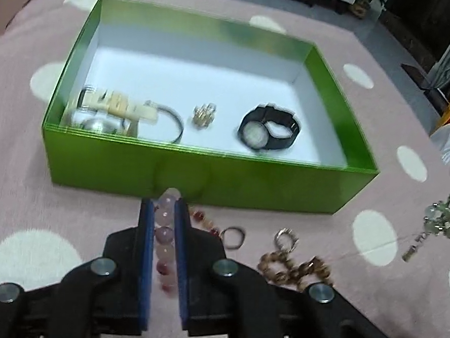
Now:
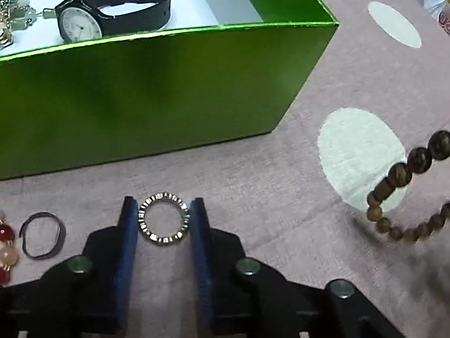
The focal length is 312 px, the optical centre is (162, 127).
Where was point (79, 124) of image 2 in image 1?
[274, 189]
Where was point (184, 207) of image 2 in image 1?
[295, 238]
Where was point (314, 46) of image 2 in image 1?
[367, 179]
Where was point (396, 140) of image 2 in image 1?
[393, 232]
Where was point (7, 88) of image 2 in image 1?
[268, 169]
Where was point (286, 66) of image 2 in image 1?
[354, 184]
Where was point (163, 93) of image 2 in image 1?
[310, 185]
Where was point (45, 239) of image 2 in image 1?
[231, 240]
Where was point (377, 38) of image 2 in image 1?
[397, 172]
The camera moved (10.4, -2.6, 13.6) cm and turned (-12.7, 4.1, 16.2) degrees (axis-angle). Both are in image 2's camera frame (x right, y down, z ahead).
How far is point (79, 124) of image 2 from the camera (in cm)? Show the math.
Match in image 1: (274, 189)
Lens distortion: too large to triangulate
Depth by eye ≈ 10.7 cm
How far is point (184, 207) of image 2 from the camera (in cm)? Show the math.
Match in image 1: (295, 238)
Lens distortion: too large to triangulate
Depth by eye ≈ 13.0 cm
